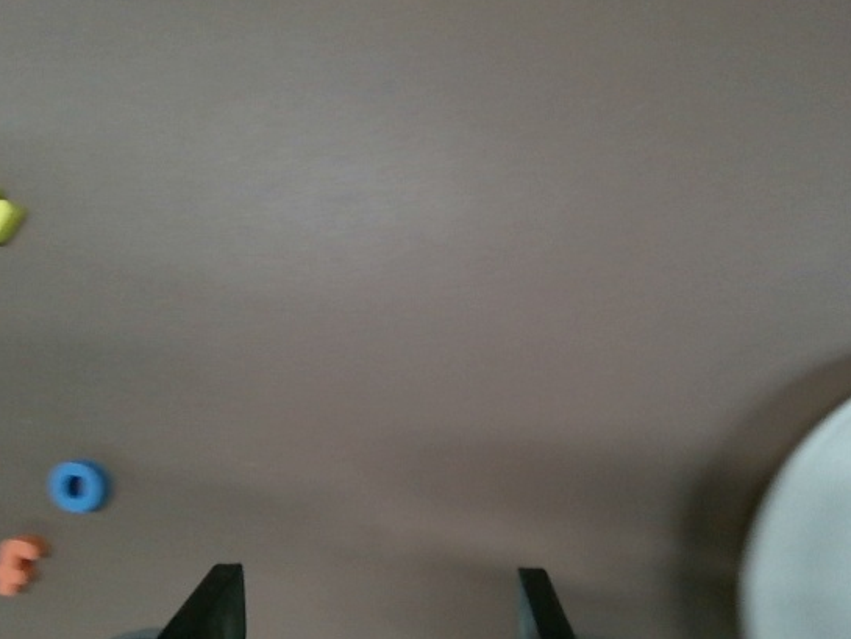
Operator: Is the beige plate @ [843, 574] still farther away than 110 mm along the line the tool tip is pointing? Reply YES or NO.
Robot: NO
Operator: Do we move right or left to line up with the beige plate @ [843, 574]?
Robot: Right
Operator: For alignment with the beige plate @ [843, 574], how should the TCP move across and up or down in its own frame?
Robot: 182 mm right and 31 mm down
